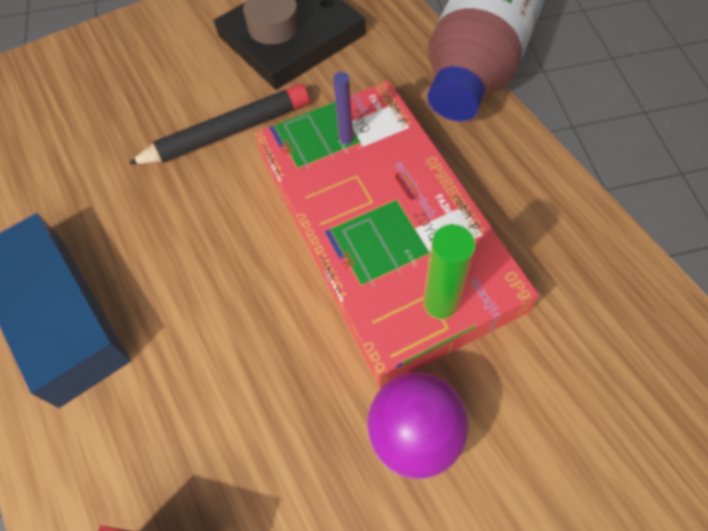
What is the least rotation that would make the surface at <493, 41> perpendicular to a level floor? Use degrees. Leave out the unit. 49
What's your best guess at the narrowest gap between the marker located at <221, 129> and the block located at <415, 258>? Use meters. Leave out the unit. 0.019
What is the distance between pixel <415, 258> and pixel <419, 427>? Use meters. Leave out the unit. 0.087
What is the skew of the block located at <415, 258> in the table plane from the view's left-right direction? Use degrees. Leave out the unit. 64
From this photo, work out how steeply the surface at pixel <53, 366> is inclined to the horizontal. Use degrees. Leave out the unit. 0
